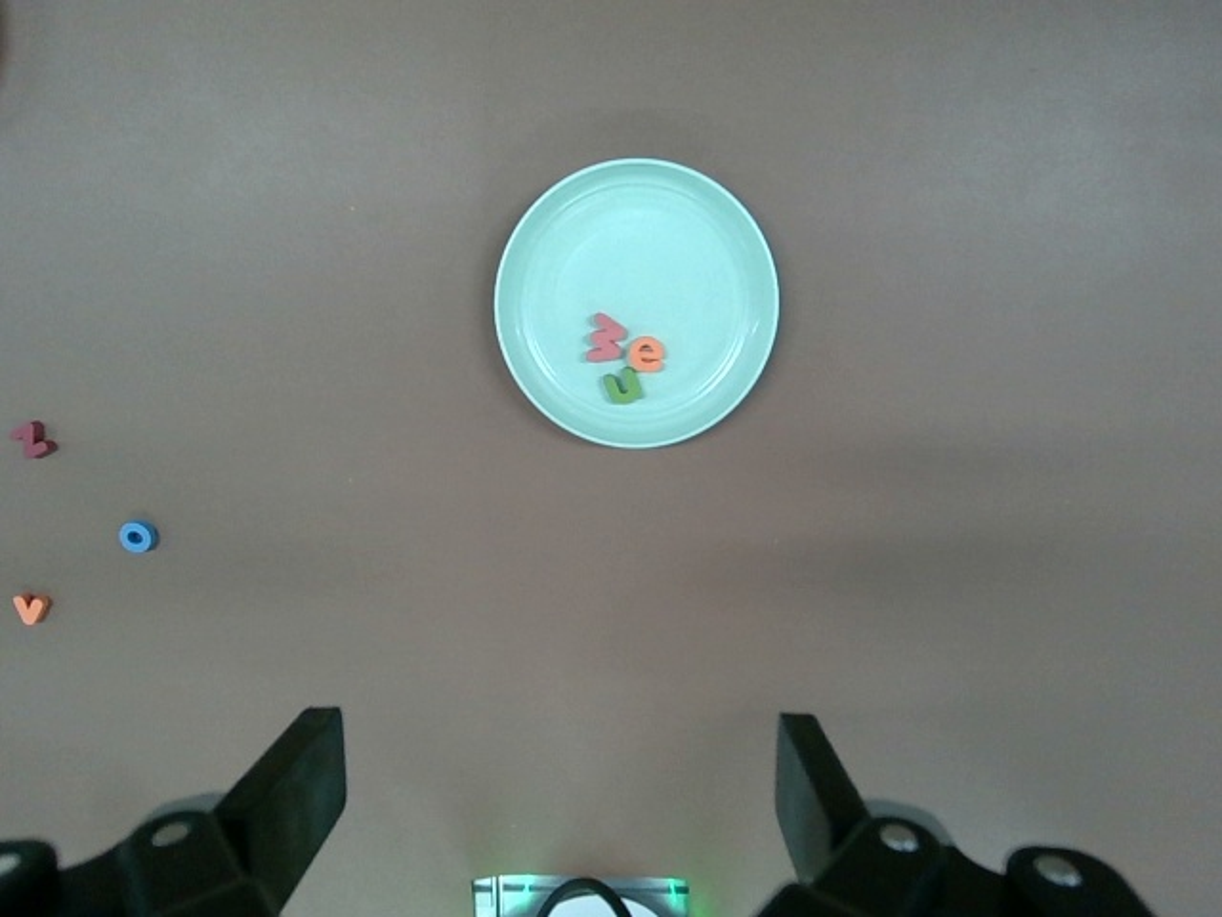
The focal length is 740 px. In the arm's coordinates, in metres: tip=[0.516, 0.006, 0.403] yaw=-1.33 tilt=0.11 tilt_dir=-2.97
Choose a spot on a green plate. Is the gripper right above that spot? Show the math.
Green plate: at (573, 230)
Going straight down, the gripper lands at: (599, 422)
Gap right in the image ≈ -0.016 m
Gap up in the image ≈ 0.137 m
Image right, in the arm's axes = (cos(yaw), sin(yaw)) = (cos(-1.33), sin(-1.33)) = (0.238, -0.971)
Image up, in the arm's axes = (-sin(yaw), cos(yaw)) = (0.971, 0.238)
Move = gap right · image right + gap up · image up = -0.016 · (0.238, -0.971) + 0.137 · (0.971, 0.238) = (0.129, 0.048) m
Target = tip + move = (0.516, 0.006) + (0.129, 0.048) = (0.645, 0.054) m
Distance to move = √(0.129² + 0.048²) = 0.138 m
Lined up (within 0.02 m)? 0.138 ≥ 0.02, so no
